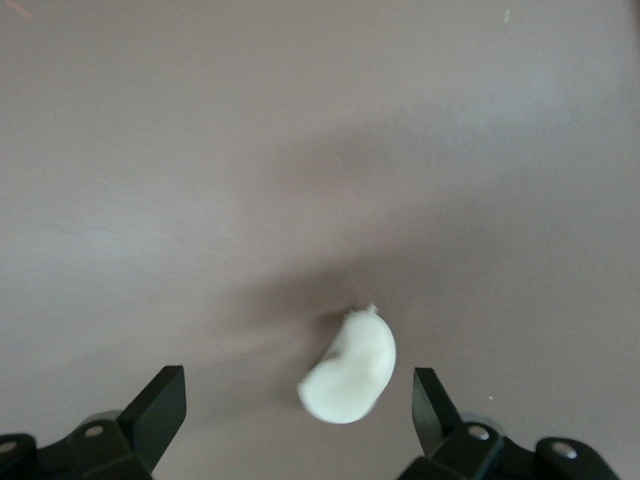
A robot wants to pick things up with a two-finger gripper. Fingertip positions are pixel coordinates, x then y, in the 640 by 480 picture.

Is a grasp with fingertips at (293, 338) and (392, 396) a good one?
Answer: Yes

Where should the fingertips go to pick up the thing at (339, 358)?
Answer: [[303, 409], [398, 306]]

